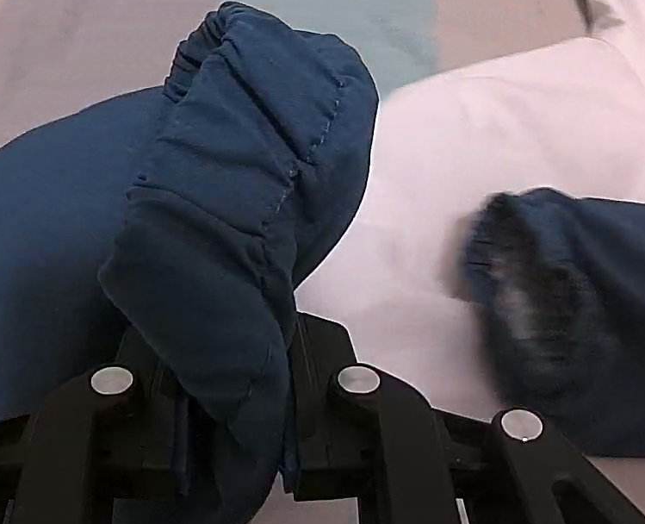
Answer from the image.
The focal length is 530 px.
Estimate how far from the lens point [129, 408] is. No need to be exact. Tell me briefly.
Point [129, 408] sits about 0.07 metres away.
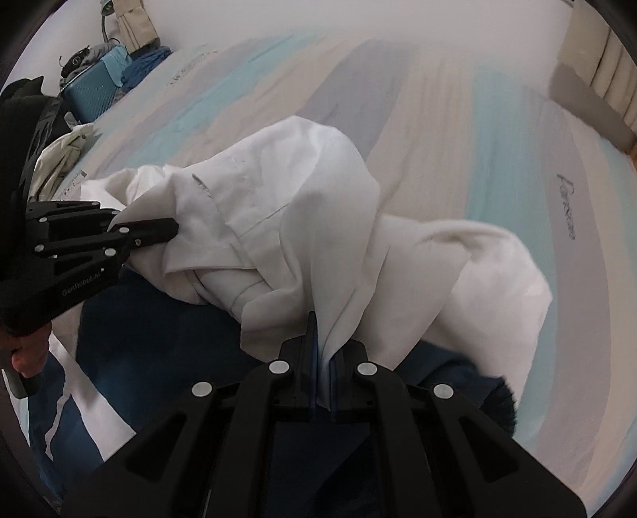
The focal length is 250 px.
Estimate how far from the lens point [530, 279] is. No need to be exact. Tell me briefly.
Point [530, 279] sits about 0.12 metres away.
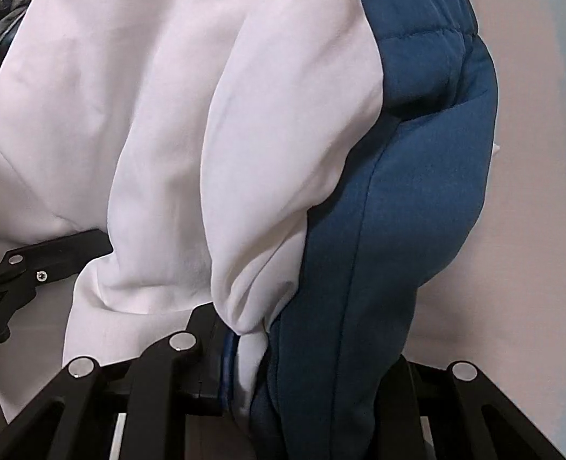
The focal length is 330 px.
Estimate how far from the lens point [526, 129] is. No need to be exact. Tell me briefly.
Point [526, 129] sits about 0.24 metres away.
